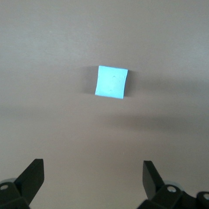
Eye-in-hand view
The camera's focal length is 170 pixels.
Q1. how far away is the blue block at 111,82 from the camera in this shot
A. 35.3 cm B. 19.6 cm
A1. A.

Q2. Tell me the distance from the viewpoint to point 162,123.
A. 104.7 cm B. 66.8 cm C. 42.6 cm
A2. C.

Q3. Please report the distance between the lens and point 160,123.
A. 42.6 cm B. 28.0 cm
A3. A.

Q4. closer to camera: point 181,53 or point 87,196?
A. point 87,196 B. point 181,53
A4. B.

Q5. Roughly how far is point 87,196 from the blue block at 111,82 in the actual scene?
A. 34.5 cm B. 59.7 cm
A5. A.

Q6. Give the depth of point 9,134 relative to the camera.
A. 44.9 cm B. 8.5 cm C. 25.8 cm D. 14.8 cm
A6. A.

